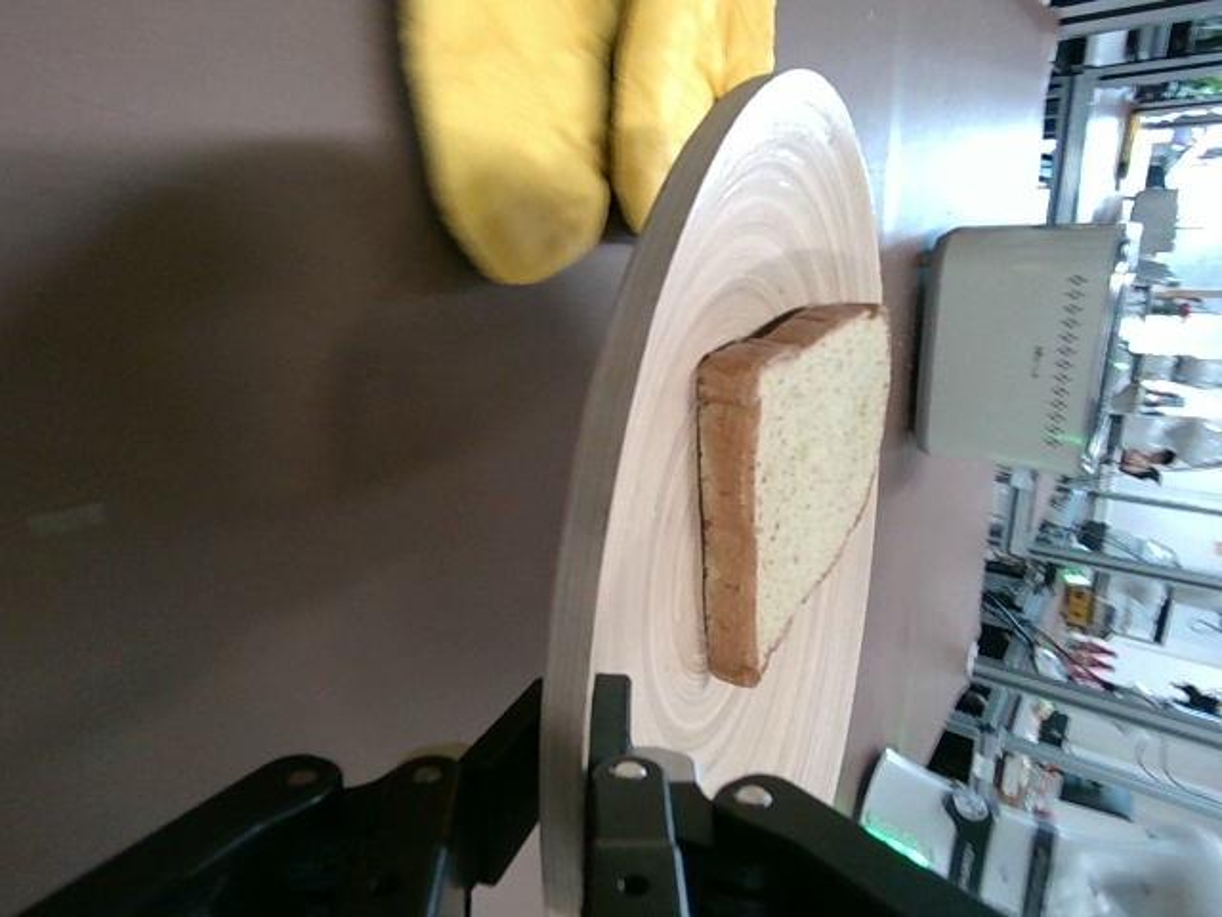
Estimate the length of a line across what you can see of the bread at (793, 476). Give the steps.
Actual size ≈ 10.5 cm
Edge pixels: (793, 314), (793, 618)
Apparent size = 618 - 314 = 304 px
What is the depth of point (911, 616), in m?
1.02
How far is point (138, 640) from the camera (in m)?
0.20
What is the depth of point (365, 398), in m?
0.26
